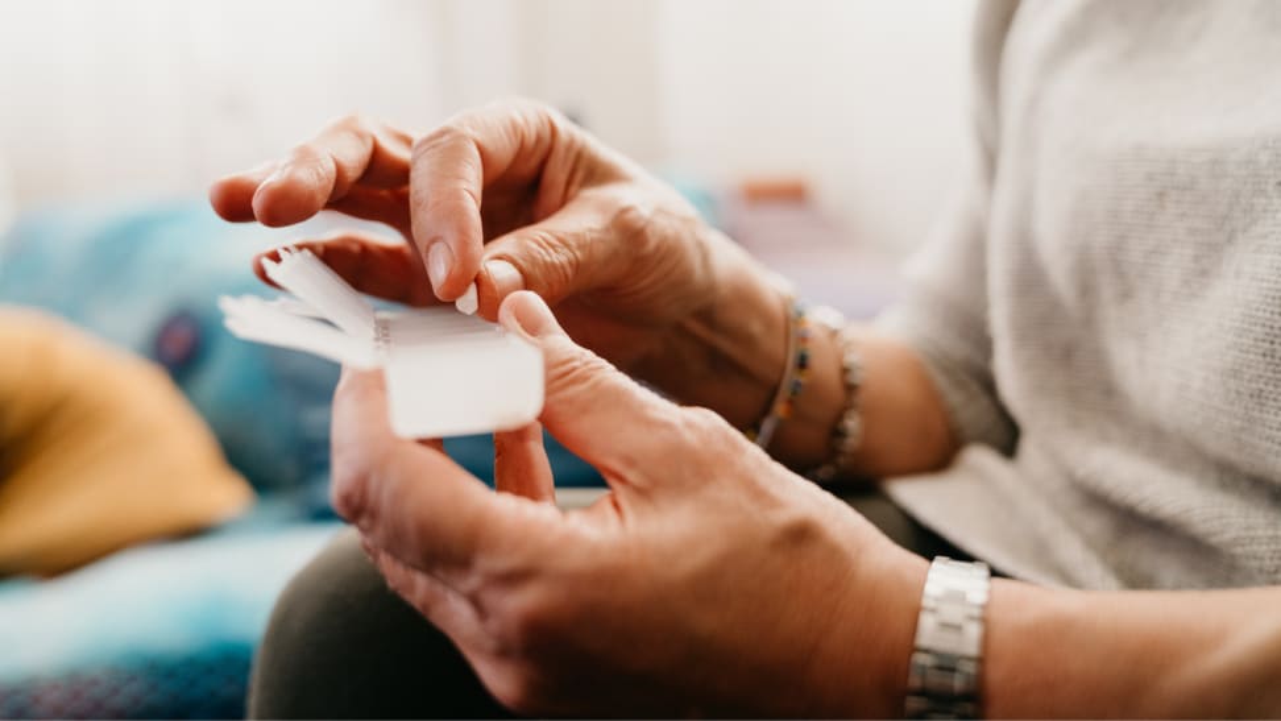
**Question:** How much distance separates the camera from the brown beaded bracelet @ x=852, y=405 in inches? A rough figure will do. Use a full sentence.
**Answer:** Along the camera's viewing axis, the brown beaded bracelet @ x=852, y=405 is 15 inches out.

